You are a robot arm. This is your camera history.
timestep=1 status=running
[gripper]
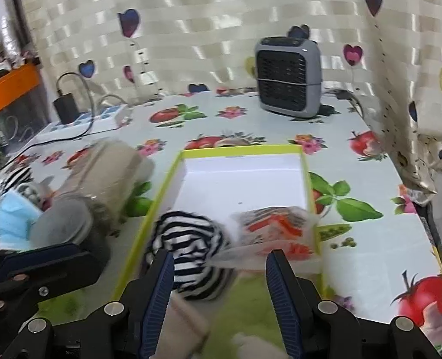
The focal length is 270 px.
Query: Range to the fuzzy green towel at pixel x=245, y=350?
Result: It's roughly 13.3 centimetres from the lens.
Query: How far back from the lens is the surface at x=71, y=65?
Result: About 56.0 centimetres.
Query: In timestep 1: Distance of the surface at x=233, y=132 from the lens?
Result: Depth: 42.1 centimetres.
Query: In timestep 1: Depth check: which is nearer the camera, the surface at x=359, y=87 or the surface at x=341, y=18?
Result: The surface at x=341, y=18, it seems.
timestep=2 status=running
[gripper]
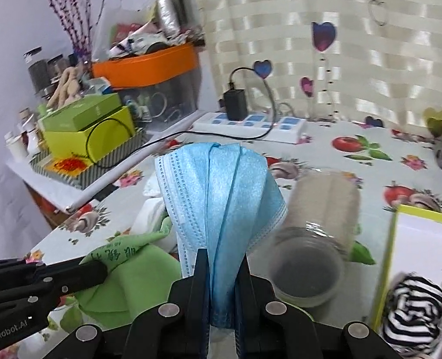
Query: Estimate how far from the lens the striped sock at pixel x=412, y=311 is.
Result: Its depth is about 17.1 centimetres.
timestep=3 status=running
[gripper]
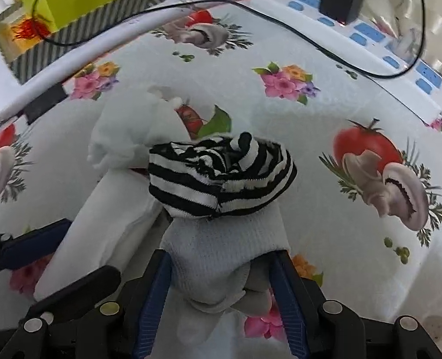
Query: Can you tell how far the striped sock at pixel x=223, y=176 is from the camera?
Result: Depth: 10.5 centimetres.
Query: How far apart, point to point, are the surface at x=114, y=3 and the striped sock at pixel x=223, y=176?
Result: Around 29.9 centimetres.
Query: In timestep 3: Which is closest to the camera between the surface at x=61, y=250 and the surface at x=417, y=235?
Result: It's the surface at x=61, y=250.
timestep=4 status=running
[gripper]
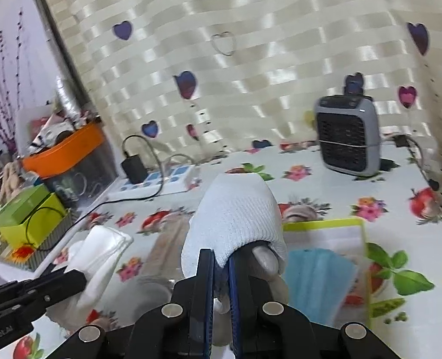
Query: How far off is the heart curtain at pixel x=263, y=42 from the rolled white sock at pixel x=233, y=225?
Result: Close to 46.9 centimetres.
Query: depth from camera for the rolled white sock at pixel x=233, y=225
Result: Estimated at 12.1 centimetres.
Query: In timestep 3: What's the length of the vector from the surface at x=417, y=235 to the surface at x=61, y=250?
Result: It's about 24.0 centimetres.
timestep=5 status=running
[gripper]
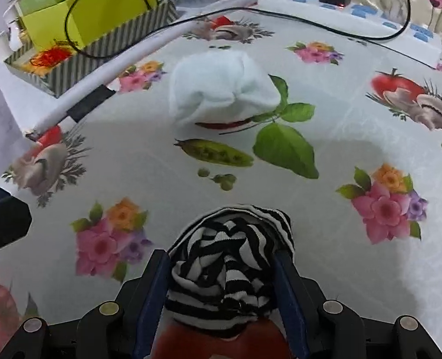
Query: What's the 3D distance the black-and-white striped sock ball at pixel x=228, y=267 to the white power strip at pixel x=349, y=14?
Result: 32.0 centimetres
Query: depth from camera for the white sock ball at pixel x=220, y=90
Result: Close to 14.5 centimetres.
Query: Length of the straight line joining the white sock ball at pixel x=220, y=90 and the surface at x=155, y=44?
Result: approx 23.2 centimetres
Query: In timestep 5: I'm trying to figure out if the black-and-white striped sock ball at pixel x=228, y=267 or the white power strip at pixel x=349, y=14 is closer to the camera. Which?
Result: The black-and-white striped sock ball is closest.
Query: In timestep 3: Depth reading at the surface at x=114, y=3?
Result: 26.0 centimetres.
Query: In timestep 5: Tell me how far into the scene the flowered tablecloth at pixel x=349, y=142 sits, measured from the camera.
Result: 16.4 centimetres from the camera.
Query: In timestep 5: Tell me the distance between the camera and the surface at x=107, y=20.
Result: Close to 29.6 centimetres.
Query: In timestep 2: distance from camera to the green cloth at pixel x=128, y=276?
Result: About 16.5 centimetres.
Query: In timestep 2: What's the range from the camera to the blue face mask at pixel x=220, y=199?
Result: 11.0 centimetres from the camera.
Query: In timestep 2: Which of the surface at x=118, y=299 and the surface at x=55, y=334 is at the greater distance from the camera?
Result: The surface at x=55, y=334 is further.
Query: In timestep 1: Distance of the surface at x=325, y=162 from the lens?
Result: Roughly 32.4 centimetres from the viewpoint.
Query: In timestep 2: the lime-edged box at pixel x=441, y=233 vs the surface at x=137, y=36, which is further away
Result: The farther one is the surface at x=137, y=36.
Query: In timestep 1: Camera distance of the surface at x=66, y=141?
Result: Estimated at 53.3 centimetres.
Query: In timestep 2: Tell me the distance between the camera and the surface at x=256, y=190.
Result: Close to 11.0 centimetres.
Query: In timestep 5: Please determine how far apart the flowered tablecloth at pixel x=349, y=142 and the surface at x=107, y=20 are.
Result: I get 33.8 centimetres.
